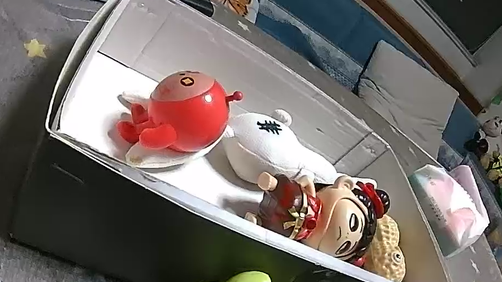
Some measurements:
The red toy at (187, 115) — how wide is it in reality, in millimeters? It measures about 47 millimeters.
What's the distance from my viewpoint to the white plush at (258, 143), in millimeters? That's 271 millimeters.
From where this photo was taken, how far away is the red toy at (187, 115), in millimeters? It's 225 millimeters away.
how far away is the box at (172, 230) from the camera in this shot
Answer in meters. The camera is 0.161 meters from the box at (172, 230).
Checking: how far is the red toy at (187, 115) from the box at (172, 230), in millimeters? I get 87 millimeters.
